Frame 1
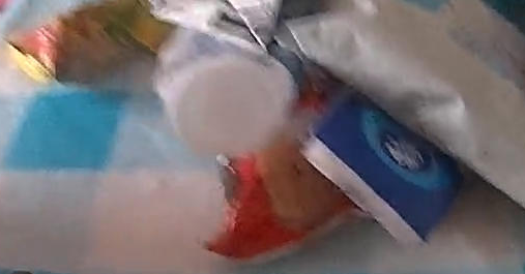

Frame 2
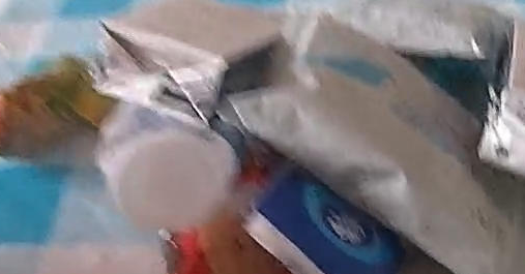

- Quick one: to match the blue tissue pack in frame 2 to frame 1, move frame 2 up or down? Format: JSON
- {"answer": "up"}
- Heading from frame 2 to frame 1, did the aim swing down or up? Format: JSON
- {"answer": "down"}
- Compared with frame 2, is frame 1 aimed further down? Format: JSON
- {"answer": "yes"}
